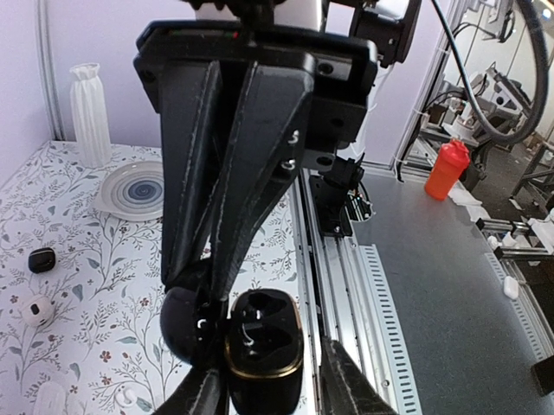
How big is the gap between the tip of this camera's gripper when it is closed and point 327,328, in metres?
0.366

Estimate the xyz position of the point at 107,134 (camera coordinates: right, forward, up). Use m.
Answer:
(-0.394, 0.612, 0.163)

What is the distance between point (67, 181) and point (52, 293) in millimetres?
308

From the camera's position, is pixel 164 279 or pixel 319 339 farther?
pixel 319 339

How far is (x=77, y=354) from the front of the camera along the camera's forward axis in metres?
0.309

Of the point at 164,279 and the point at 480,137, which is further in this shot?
the point at 480,137

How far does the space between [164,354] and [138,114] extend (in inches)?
24.06

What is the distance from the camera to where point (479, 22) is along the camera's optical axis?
0.508 meters

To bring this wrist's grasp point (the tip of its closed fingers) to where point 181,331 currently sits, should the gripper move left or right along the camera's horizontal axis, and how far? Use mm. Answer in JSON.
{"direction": "left", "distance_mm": 25}

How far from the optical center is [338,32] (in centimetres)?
59.0

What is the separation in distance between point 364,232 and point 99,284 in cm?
51.3

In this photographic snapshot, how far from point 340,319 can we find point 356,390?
402 mm

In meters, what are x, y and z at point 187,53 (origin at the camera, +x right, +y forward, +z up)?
(-0.032, 0.095, 0.055)

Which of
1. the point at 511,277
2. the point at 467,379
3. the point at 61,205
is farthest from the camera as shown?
the point at 511,277

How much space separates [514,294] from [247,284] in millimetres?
605

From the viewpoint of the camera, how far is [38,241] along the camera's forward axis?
429 millimetres

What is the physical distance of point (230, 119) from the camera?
107 mm

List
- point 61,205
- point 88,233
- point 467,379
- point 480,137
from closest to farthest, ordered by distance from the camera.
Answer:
point 467,379 < point 88,233 < point 61,205 < point 480,137

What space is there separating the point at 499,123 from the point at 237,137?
5.590 feet

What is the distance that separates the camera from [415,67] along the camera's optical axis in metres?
0.643

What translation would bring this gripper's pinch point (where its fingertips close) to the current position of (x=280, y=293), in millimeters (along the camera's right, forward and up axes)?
(2, 15, 18)

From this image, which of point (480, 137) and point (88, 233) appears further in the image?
point (480, 137)

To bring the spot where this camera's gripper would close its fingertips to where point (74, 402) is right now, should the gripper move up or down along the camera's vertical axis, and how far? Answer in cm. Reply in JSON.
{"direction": "down", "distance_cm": 20.3}

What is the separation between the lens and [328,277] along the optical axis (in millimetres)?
497

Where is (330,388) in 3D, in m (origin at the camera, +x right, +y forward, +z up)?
(0.017, 0.076, -0.056)

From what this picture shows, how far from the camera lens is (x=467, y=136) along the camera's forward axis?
1169 millimetres

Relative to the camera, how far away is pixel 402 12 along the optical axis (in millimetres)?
329
